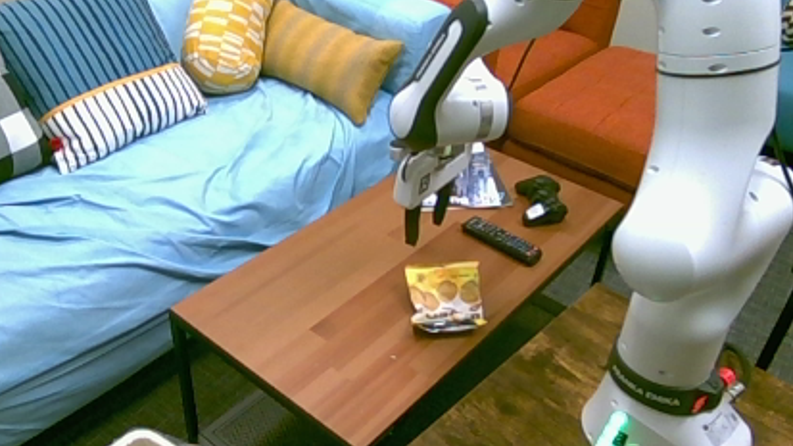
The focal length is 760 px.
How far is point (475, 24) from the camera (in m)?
0.923
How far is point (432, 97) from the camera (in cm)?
101.0
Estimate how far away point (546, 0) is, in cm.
88.2
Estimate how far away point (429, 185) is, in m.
1.231
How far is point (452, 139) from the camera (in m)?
1.075
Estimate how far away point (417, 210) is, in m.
1.248
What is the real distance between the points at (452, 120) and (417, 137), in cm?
5.4
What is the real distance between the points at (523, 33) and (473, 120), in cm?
17.0
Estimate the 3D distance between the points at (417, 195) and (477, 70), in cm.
21.9
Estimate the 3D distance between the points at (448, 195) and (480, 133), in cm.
25.1
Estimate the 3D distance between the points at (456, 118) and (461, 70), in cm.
9.8
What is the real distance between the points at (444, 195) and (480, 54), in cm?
40.8
